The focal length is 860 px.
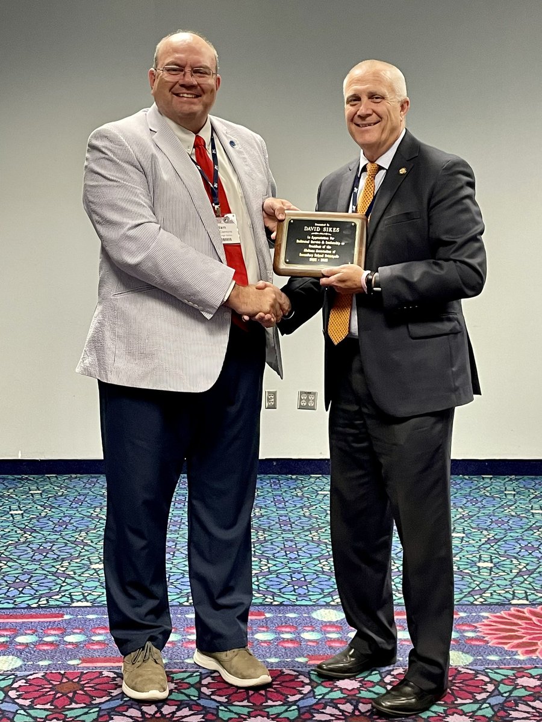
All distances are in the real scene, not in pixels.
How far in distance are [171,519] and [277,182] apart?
221 cm

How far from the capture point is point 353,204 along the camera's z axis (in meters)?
2.60

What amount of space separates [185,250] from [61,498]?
9.20 feet

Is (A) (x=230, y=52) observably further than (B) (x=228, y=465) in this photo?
Yes

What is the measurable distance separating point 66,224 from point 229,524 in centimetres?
315

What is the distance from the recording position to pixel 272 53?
5.27 m

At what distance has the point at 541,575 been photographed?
11.9 ft

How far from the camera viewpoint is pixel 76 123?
17.2 ft

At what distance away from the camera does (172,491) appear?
2.66 meters

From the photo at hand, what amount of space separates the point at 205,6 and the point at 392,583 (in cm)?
360

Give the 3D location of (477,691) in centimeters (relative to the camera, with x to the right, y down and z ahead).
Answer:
(61, 97, 252)

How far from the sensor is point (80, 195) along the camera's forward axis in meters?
5.30

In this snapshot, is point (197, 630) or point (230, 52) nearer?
point (197, 630)

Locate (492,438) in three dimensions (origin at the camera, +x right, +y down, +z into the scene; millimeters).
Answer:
(1407, 492, 5473)

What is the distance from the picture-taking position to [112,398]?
254 centimetres

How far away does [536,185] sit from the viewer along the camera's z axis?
17.6 feet

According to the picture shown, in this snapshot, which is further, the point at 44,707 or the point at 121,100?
the point at 121,100

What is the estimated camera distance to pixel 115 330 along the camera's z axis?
2.50 metres

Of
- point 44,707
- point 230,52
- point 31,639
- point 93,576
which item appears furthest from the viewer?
point 230,52

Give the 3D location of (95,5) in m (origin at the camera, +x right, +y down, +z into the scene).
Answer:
(-1.05, -2.13, 5.16)

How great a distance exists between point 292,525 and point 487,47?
123 inches

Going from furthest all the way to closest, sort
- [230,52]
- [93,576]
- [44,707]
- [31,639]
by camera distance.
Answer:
[230,52] → [93,576] → [31,639] → [44,707]

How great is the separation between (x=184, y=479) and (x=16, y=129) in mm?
2385
